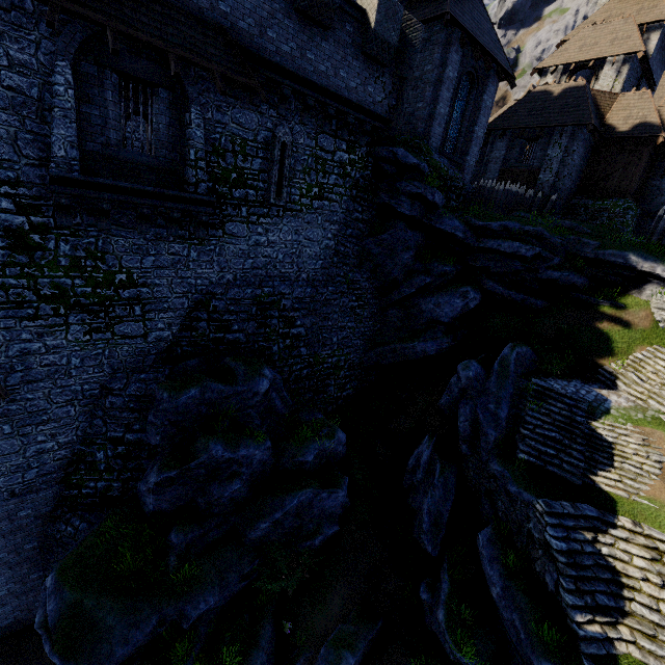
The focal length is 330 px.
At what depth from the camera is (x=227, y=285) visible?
12695 millimetres

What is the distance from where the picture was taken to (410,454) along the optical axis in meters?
16.6

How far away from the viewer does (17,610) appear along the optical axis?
12.0m

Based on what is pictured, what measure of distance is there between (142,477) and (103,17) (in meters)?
13.1

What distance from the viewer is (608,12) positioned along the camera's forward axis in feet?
87.0

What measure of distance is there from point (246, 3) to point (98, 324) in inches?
413

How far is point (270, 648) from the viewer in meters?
10.7

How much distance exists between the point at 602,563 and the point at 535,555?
1778mm

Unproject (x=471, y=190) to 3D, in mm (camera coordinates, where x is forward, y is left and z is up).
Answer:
(20406, -8513, 8705)

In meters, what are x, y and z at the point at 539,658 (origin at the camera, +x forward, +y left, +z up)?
(9.02, -5.62, -8.83)

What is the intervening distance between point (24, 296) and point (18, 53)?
18.7 feet

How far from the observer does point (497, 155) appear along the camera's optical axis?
2456cm

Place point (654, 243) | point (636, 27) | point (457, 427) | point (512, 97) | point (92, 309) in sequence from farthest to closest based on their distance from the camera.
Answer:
point (512, 97)
point (636, 27)
point (654, 243)
point (457, 427)
point (92, 309)

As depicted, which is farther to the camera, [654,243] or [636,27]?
[636,27]

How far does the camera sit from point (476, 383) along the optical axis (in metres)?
14.8

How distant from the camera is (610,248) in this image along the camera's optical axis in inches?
692

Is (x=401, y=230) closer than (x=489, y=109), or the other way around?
(x=401, y=230)

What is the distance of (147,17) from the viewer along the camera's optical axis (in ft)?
26.4

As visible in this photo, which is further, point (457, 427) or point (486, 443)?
point (457, 427)

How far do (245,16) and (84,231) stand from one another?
777cm

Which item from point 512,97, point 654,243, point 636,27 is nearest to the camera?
point 654,243

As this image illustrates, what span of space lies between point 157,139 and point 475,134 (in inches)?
655

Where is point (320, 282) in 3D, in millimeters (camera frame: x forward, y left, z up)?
(15688, 564, 2378)
